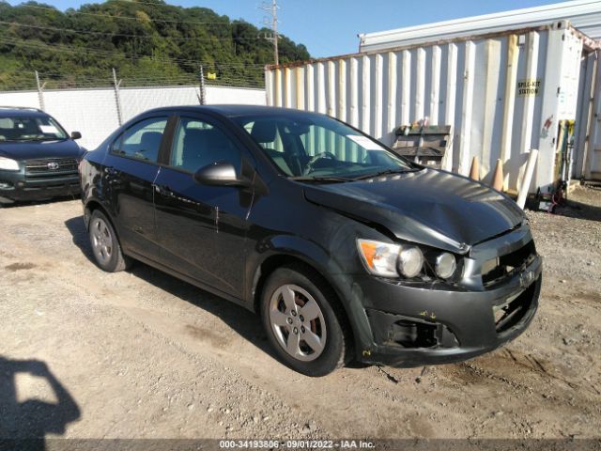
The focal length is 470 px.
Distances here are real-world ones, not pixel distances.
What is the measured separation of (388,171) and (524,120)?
15.3 ft

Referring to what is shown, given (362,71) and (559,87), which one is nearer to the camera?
(559,87)

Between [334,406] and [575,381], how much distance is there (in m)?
1.54

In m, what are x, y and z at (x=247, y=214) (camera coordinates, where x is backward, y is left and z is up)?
(-3.17, 0.35, 0.07)

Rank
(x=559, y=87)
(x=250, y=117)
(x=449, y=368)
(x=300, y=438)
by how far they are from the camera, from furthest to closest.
(x=559, y=87) → (x=250, y=117) → (x=449, y=368) → (x=300, y=438)

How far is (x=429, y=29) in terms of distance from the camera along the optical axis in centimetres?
1148

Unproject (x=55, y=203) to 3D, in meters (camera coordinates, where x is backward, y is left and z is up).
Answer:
(-8.78, 4.53, 0.41)

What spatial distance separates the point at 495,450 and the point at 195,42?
6159 centimetres

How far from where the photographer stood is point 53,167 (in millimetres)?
8188

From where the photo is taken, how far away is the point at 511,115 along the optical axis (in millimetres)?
7367

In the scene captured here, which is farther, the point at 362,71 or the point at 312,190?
the point at 362,71

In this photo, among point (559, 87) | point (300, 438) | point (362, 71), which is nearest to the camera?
point (300, 438)

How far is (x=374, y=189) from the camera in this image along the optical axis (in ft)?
10.0

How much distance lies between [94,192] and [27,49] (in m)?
56.7

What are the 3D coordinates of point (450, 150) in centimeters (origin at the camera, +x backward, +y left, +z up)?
(-806, -254, 127)

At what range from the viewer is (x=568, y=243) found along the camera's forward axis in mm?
5758

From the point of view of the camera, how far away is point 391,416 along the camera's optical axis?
268 cm

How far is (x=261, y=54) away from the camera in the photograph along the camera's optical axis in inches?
2137

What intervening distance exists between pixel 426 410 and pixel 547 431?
2.04 feet

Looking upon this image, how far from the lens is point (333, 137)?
3.95 m

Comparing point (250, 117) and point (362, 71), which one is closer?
point (250, 117)

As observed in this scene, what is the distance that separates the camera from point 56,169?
823cm

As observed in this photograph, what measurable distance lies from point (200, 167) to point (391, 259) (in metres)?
1.69
